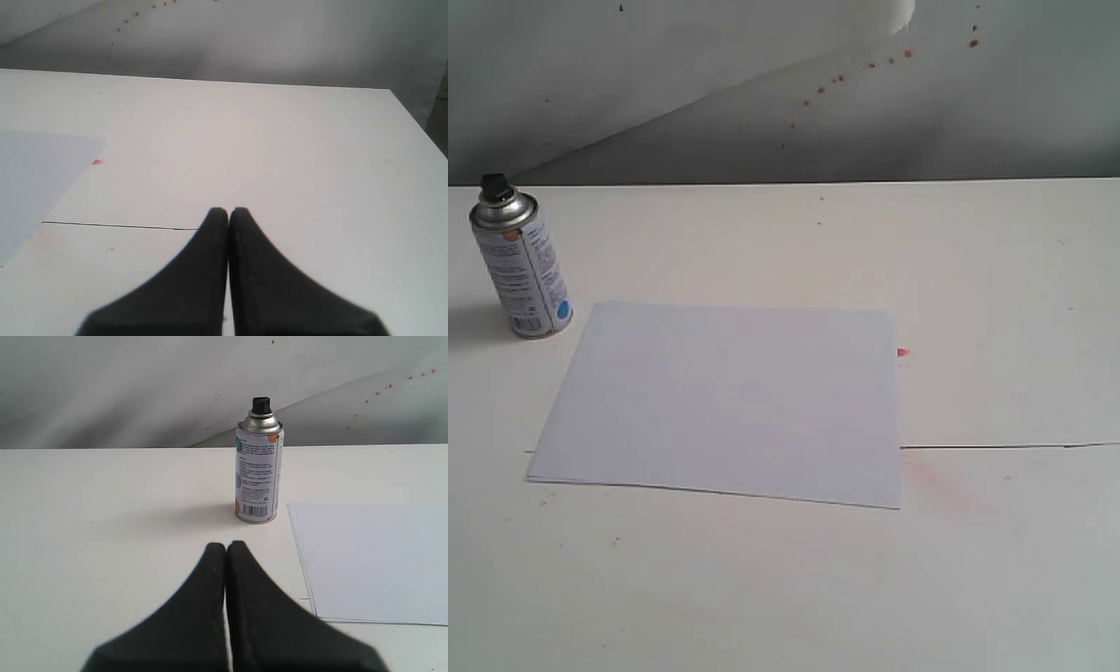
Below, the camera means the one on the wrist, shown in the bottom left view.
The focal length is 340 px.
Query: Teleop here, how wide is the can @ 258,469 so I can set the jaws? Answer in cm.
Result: 5.8 centimetres.
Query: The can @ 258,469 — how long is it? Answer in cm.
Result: 16.5 centimetres.
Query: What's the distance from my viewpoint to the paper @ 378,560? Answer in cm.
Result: 40.1 centimetres.
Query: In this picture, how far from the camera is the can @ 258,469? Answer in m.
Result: 0.436 metres.
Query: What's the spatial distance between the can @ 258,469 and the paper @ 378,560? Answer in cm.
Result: 17.5 centimetres.
